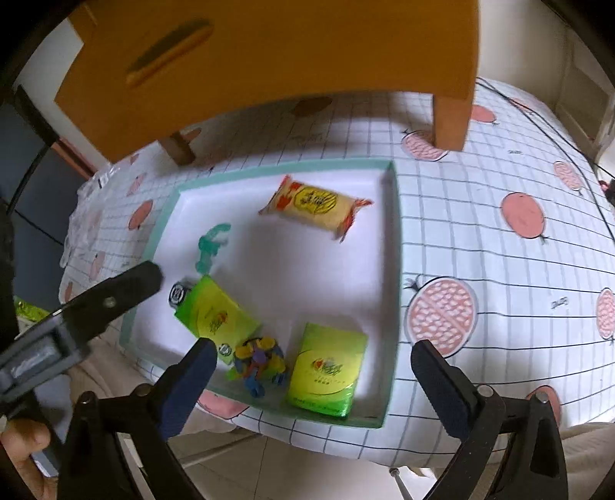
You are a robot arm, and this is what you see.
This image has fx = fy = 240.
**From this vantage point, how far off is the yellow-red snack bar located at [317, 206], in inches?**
8.5 inches

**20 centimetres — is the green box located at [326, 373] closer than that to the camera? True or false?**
True

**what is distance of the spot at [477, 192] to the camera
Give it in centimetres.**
20.5 centimetres

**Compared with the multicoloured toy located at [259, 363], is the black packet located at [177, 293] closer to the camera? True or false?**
False

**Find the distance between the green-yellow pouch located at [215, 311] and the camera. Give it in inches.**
7.2 inches

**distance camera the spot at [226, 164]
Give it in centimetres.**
32.4 centimetres

